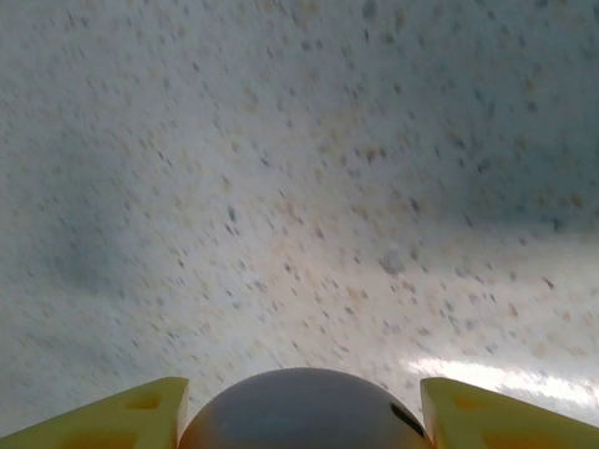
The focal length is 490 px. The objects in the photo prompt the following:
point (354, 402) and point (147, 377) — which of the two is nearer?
point (354, 402)

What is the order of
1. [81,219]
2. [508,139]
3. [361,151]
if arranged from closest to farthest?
[508,139] < [361,151] < [81,219]

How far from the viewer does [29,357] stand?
0.333 meters

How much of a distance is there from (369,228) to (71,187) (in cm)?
16.6

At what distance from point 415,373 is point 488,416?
3.16 inches

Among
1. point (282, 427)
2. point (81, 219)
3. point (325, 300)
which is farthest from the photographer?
point (81, 219)

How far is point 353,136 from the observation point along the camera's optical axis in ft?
0.467

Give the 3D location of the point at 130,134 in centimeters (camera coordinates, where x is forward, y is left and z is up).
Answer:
(20.3, 7.1, 3.8)

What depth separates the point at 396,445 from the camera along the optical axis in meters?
0.076

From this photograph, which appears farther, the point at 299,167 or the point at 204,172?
the point at 204,172

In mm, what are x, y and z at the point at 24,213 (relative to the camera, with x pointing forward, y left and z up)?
(280, 159, 6)

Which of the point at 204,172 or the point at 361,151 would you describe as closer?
the point at 361,151

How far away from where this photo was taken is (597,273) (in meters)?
0.114

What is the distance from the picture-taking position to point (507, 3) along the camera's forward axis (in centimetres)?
11.0

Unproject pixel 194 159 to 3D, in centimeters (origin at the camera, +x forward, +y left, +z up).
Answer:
(18.4, 4.0, 2.4)

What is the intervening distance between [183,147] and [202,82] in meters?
0.027

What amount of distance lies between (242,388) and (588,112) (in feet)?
0.307

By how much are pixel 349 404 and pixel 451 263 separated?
6.8cm

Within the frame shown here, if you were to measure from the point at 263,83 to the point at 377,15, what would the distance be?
44 millimetres

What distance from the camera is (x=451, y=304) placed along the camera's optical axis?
0.453 ft

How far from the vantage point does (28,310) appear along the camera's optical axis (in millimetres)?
314

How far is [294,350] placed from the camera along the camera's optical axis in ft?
0.590

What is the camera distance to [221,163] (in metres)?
0.177
